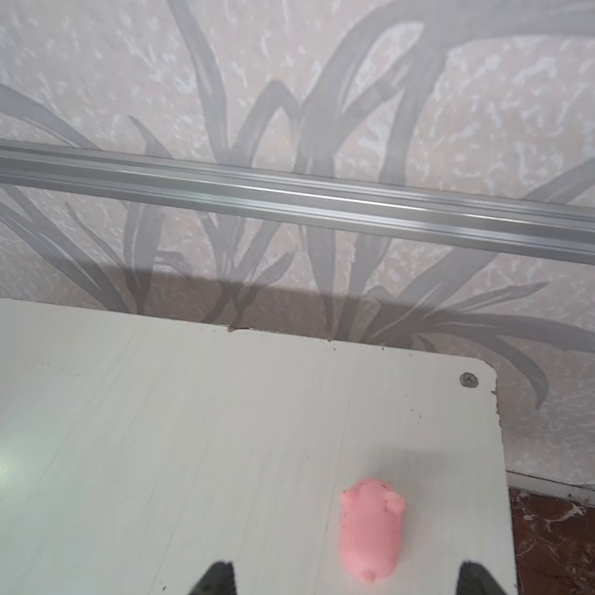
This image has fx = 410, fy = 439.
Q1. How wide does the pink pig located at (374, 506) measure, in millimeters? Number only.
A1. 29

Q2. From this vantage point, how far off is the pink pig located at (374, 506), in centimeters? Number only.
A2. 19.8

